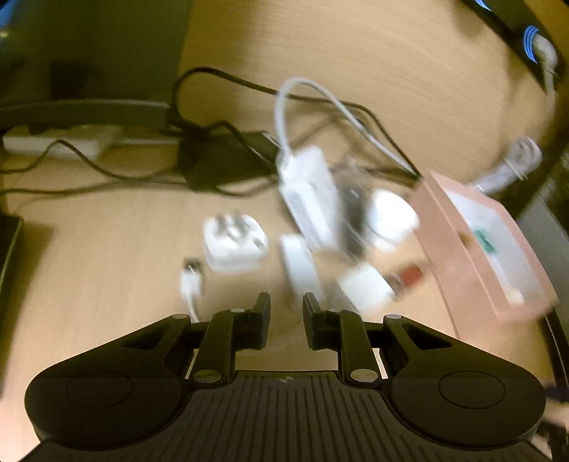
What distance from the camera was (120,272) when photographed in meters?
0.162

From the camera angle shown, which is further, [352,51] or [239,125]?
[239,125]

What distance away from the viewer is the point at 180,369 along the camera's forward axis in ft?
0.233

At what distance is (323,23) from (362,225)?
224 mm

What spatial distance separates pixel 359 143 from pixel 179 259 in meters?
0.266

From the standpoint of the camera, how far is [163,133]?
10.98 inches

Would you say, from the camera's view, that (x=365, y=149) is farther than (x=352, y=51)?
Yes

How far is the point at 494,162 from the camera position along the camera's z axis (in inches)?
13.76

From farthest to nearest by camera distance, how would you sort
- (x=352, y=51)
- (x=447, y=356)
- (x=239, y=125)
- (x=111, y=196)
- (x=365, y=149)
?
(x=365, y=149) > (x=239, y=125) > (x=352, y=51) > (x=111, y=196) > (x=447, y=356)

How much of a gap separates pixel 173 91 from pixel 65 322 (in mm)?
163

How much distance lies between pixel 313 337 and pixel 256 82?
27.2cm

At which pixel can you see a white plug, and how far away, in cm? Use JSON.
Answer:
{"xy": [235, 242], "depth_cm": 18.7}

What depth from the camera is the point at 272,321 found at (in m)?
0.175

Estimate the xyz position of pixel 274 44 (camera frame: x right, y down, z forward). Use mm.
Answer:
(-11, -205, 232)

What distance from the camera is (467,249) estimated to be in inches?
8.60

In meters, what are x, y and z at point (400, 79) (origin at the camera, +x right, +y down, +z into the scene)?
(0.143, -0.192, 0.262)

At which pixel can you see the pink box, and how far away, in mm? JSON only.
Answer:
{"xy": [473, 256], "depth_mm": 210}

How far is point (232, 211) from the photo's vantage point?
0.237 m

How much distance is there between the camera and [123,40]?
10.4 cm
